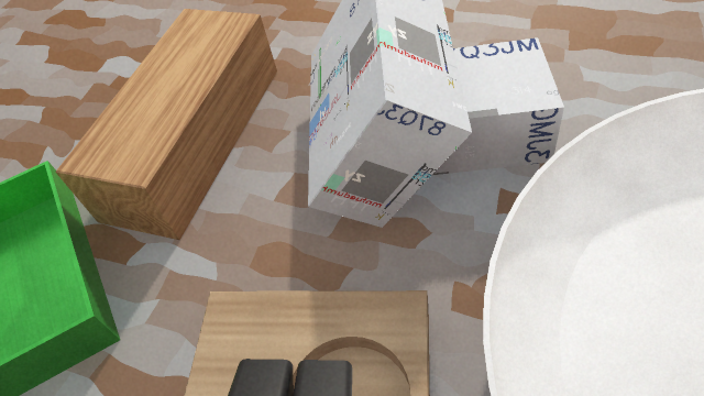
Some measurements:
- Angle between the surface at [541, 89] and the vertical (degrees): 90
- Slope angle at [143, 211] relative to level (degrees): 90
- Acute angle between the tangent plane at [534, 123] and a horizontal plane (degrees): 90
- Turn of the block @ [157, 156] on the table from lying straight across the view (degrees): 72
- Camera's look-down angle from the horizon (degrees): 51
